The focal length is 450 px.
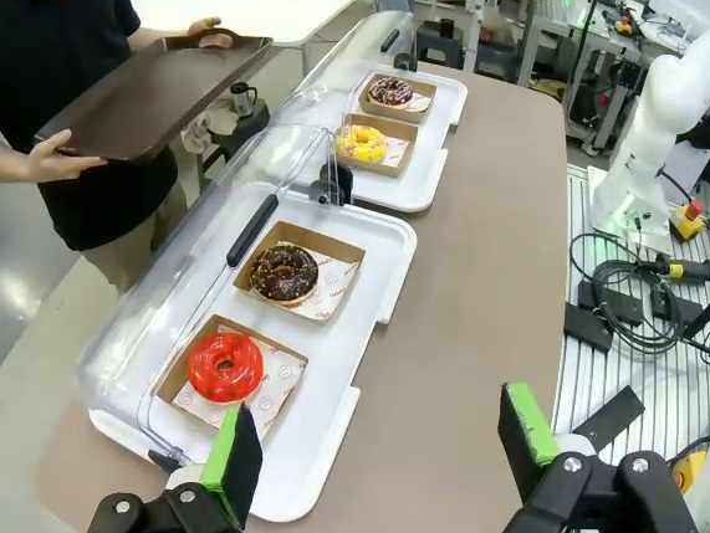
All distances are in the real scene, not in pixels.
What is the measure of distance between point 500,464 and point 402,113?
2.199 ft

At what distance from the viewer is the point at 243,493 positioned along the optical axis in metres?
0.12

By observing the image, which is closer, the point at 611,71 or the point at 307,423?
the point at 307,423

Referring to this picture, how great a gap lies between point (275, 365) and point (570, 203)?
808 mm

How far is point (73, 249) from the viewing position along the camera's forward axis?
0.87m

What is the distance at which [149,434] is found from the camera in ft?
1.19

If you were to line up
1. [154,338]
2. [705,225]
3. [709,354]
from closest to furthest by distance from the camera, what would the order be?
[154,338]
[709,354]
[705,225]

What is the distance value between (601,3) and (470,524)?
126.21 inches

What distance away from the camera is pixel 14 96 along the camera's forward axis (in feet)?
1.79

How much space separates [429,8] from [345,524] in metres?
4.30

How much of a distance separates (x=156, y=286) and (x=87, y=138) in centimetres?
32.3

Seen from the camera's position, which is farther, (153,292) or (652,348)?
(652,348)

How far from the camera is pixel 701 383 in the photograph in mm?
703

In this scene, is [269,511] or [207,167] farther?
[207,167]

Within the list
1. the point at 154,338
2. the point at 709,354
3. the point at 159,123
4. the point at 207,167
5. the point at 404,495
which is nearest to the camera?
the point at 154,338

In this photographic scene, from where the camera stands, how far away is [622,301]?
79.8 centimetres

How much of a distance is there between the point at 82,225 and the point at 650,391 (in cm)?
116.7

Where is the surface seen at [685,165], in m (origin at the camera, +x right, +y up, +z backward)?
(1.728, 0.526, -1.862)

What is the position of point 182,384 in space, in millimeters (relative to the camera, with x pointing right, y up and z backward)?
(-211, -145, -512)

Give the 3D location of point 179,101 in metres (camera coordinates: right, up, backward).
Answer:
(-0.266, 0.254, -0.623)

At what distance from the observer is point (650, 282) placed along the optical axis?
2.731 feet

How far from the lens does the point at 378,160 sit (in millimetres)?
787

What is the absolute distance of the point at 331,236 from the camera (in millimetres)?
669
